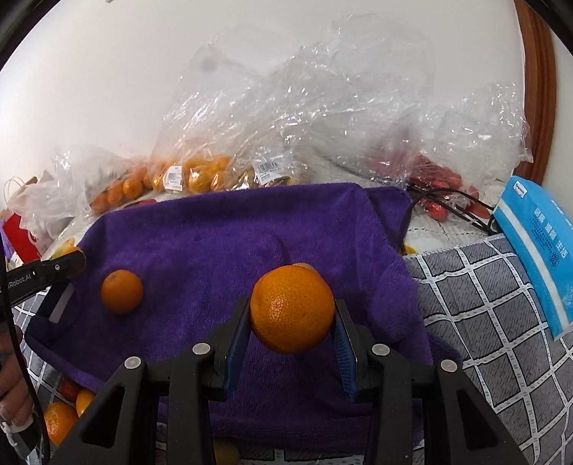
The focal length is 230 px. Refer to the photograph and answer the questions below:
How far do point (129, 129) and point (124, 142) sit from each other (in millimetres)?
35

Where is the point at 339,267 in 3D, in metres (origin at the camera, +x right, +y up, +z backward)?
(0.041, -0.027, -0.177)

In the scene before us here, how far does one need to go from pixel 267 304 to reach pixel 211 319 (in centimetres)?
7.8

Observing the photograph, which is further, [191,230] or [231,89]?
[231,89]

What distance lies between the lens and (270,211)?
0.234 meters

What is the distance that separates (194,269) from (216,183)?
5.83 inches

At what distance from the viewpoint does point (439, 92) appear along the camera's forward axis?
0.887 feet

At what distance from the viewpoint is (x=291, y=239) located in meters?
0.211

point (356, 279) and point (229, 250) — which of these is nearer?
point (356, 279)

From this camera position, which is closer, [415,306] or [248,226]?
[415,306]

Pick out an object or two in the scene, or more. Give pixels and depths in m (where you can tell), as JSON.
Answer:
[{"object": "grey checked cloth", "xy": [496, 329]}, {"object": "large orange", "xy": [291, 308], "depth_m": 0.094}, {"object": "blue packet", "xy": [542, 253]}, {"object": "loose mandarin", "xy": [121, 291], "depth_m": 0.151}, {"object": "purple towel", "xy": [249, 230], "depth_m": 0.230}]

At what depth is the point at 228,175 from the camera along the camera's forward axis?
291 millimetres

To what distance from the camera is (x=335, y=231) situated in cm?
20.4

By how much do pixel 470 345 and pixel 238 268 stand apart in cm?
19.1

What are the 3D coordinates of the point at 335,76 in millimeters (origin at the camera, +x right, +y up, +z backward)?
(47, 154, -189)

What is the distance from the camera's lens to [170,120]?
30.6 cm

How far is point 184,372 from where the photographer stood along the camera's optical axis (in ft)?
0.189

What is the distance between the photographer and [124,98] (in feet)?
1.104
